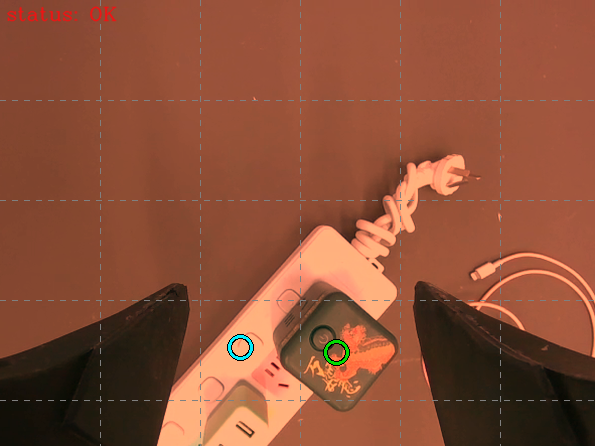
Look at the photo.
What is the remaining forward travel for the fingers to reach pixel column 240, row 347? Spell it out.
four centimetres

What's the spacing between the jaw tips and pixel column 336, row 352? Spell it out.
nine centimetres

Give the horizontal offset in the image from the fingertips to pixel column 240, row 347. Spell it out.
left four centimetres

